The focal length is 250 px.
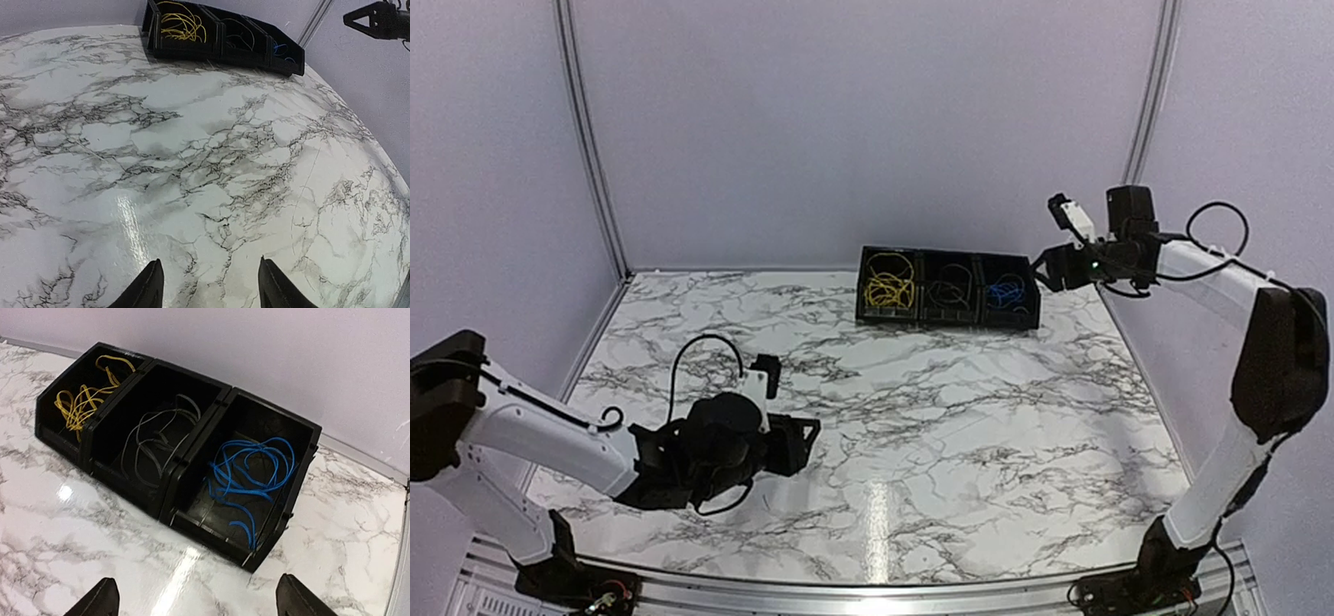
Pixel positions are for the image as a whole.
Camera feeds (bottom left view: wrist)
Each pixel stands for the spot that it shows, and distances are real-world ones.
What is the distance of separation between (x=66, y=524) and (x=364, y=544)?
403 mm

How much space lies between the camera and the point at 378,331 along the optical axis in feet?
0.69

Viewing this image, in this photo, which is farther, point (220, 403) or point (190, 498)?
point (190, 498)

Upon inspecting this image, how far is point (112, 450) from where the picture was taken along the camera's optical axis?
328 mm

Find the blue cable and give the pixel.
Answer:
(252, 471)

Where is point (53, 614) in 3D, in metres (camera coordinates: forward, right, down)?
(0.239, -0.189, 0.192)

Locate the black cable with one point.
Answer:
(156,436)

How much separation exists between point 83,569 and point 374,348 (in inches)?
17.27

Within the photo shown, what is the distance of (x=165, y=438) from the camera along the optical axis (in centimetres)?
35.5

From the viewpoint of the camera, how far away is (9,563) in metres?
0.26

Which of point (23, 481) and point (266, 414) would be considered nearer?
point (266, 414)

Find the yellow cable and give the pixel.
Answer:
[85,396]

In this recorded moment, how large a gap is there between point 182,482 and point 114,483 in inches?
3.49

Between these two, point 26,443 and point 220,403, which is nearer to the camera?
point 220,403

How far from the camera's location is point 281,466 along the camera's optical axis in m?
0.34

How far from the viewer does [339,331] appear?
23.8 cm

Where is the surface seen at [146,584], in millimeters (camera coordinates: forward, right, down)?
(267, -68, 142)

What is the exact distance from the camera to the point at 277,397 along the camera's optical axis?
37.2 cm

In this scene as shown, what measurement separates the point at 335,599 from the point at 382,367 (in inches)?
11.37

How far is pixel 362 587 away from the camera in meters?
0.26
